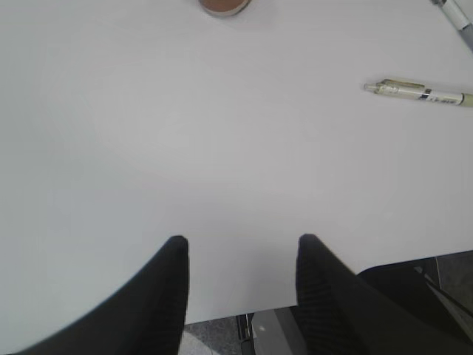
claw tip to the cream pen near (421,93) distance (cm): 30.8
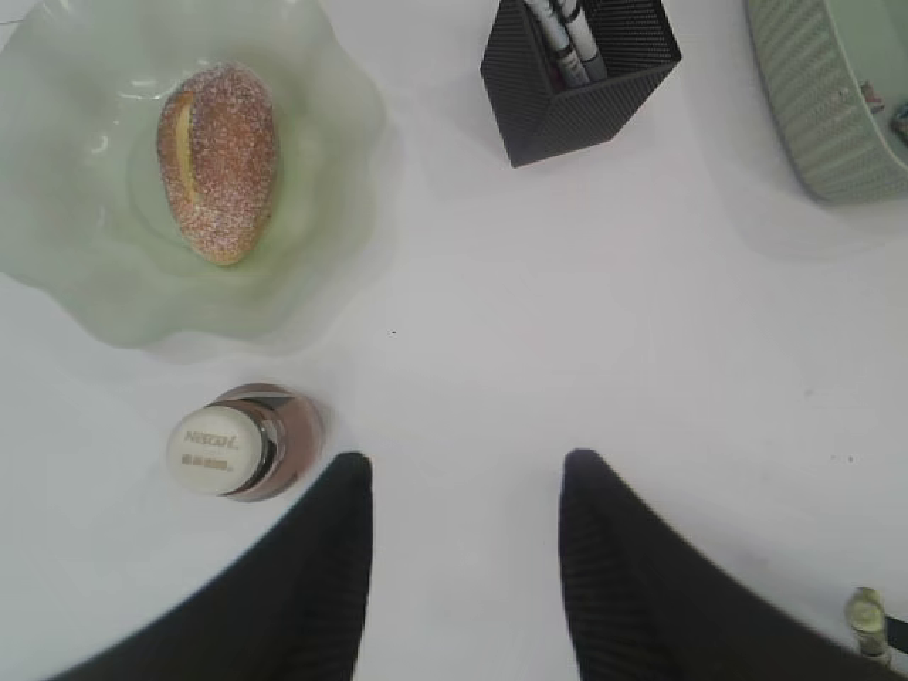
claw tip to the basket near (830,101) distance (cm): 39.4
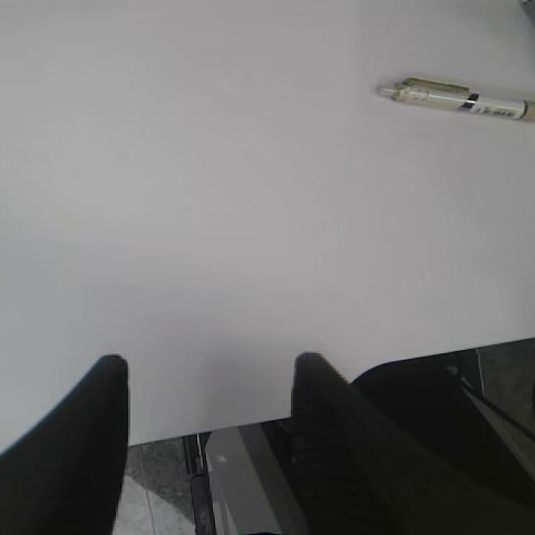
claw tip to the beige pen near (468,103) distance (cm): 30.8
